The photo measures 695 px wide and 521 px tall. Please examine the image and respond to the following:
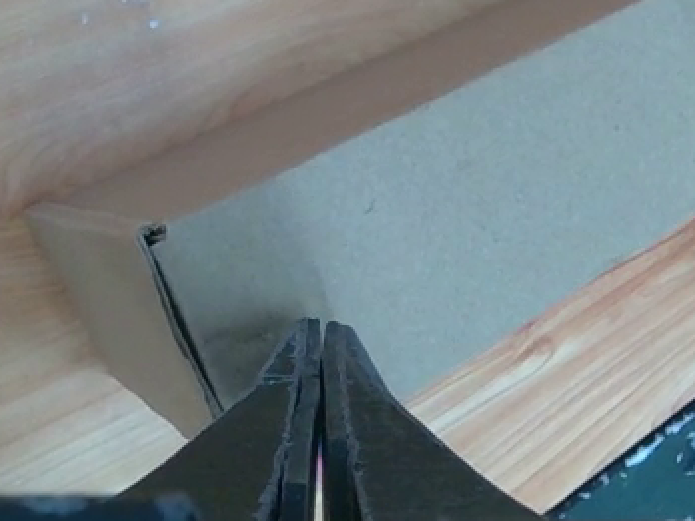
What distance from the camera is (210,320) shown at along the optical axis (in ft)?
0.470

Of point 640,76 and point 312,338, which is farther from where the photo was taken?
point 640,76

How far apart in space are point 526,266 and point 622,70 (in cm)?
4.8

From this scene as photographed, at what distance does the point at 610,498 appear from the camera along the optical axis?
32.5cm

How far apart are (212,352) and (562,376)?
195 mm

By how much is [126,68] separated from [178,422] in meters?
0.099

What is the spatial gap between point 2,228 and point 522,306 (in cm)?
12.7

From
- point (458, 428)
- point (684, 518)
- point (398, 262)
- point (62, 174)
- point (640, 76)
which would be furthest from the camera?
point (684, 518)

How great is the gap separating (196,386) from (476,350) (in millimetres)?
55

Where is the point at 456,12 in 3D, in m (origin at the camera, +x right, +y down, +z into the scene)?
(0.034, -0.079, 0.273)

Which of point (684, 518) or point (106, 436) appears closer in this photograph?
point (106, 436)

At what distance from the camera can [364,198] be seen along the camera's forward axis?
15.6cm

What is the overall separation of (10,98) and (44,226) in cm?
3.4

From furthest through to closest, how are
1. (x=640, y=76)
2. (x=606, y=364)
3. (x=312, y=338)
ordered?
(x=606, y=364), (x=640, y=76), (x=312, y=338)

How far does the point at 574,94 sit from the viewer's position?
0.583ft

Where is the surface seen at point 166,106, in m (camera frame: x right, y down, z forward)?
(-0.048, -0.041, 0.229)

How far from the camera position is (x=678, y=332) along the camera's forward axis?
13.33 inches

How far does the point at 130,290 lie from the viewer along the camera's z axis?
6.24 inches

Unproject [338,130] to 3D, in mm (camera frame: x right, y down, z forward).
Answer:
(-2, -25, 167)

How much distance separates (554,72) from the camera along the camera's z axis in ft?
0.573

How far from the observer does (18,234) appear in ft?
0.698

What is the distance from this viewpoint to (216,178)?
16.2 centimetres

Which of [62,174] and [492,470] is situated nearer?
[62,174]
